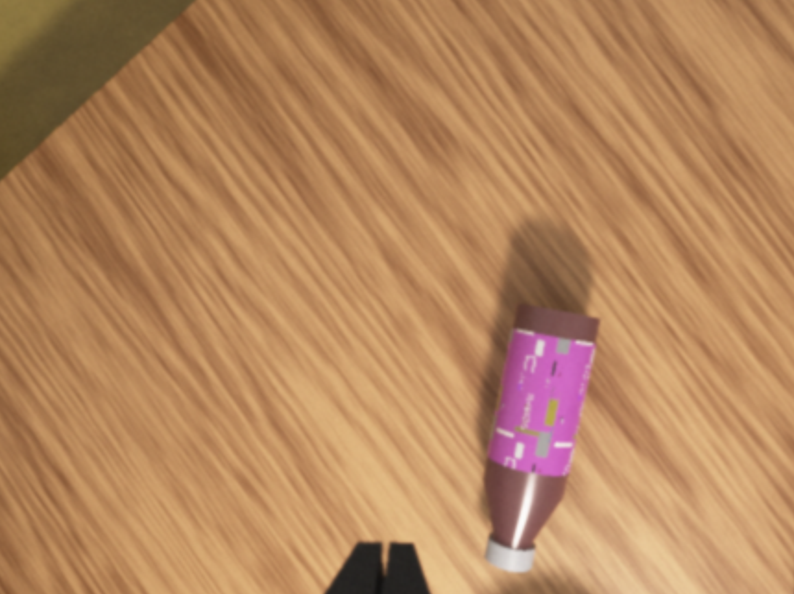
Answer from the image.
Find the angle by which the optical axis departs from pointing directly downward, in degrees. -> 13 degrees
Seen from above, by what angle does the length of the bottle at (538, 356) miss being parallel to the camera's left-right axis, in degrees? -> 79 degrees
